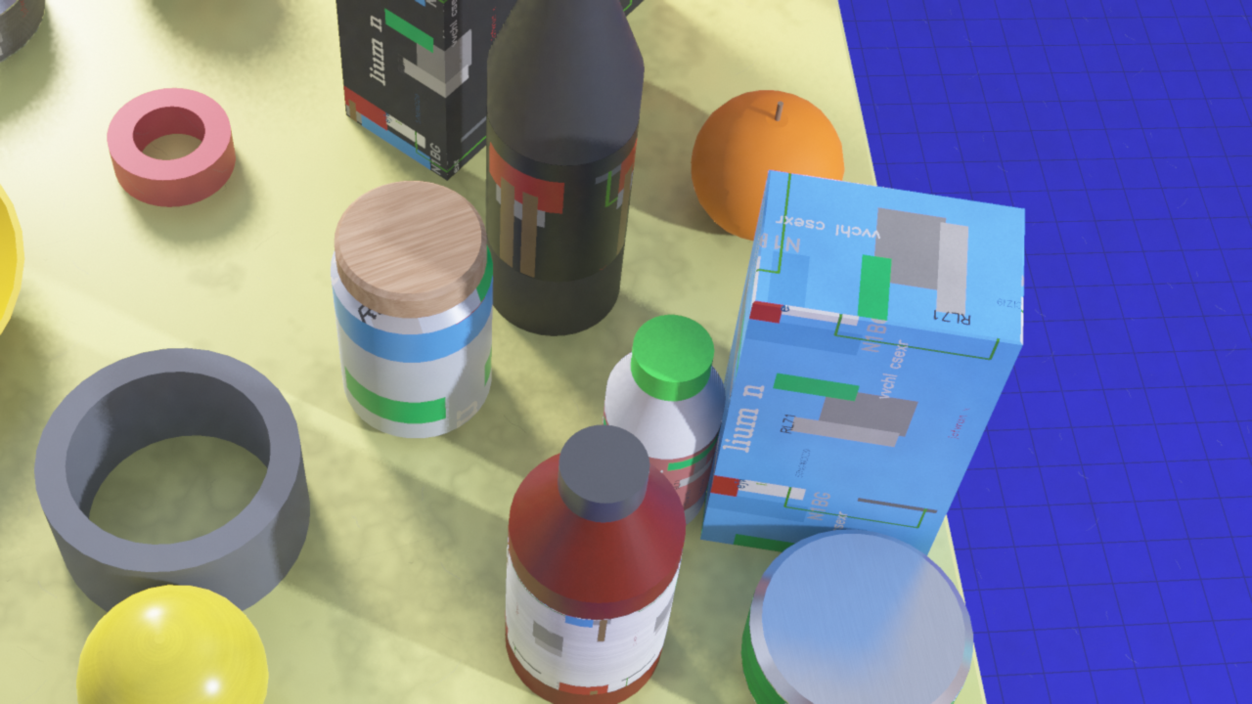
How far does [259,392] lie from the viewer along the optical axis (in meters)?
0.690

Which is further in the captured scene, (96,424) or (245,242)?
(245,242)

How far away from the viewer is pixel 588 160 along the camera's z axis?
679mm

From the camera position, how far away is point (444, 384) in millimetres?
705

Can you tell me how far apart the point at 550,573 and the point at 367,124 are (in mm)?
305

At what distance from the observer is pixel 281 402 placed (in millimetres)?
689

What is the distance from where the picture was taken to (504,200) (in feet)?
2.332

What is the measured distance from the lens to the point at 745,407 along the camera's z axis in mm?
637

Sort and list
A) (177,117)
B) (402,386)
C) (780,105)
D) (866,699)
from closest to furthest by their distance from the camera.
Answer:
(866,699), (402,386), (780,105), (177,117)

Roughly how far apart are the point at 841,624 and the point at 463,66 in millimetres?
290

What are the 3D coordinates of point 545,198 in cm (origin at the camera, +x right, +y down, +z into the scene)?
(-3.2, -6.0, 69.6)

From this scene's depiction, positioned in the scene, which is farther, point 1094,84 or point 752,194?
point 1094,84

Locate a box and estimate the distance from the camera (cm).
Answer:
(863,361), 60.3 cm

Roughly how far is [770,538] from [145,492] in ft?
0.828

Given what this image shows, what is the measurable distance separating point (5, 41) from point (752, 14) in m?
0.359

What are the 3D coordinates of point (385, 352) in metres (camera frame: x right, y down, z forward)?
(-0.092, 0.000, 0.682)

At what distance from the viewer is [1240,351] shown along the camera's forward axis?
1.711 m

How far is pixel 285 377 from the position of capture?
2.466ft
